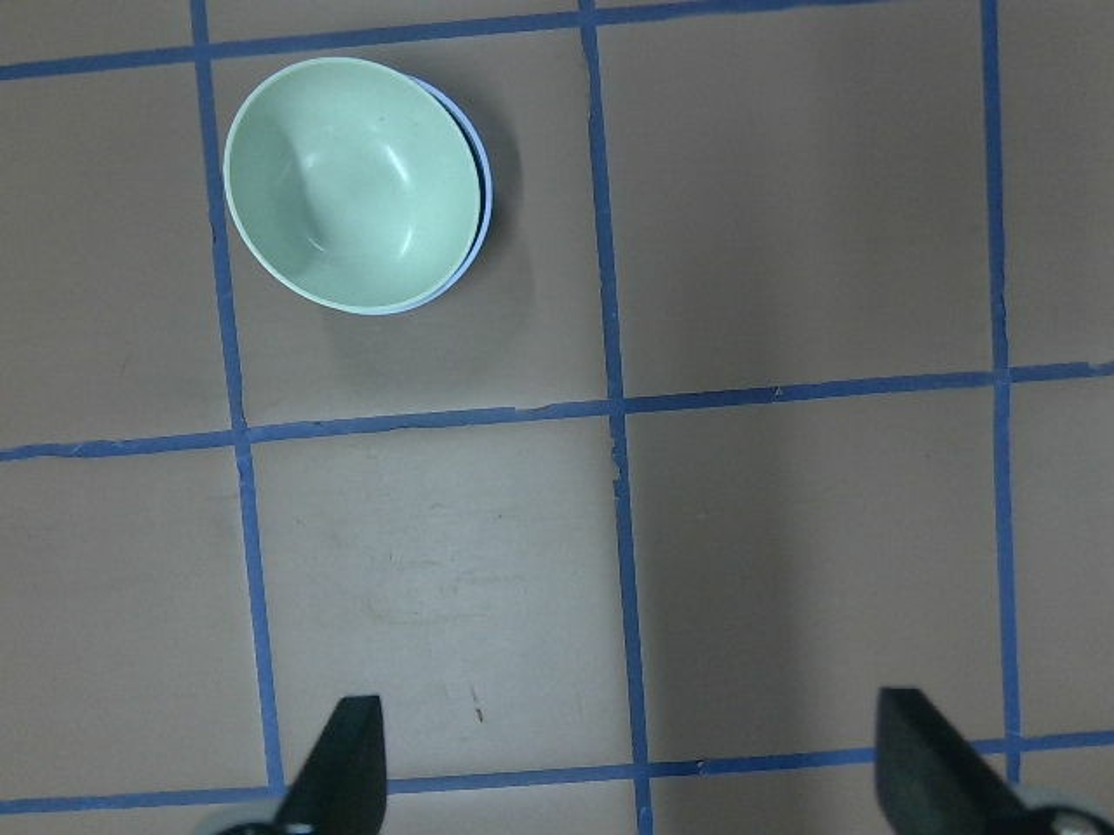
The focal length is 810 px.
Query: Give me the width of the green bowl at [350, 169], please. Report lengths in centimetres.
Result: 14.0 cm.
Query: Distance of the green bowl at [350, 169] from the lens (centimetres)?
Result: 49.1 cm.
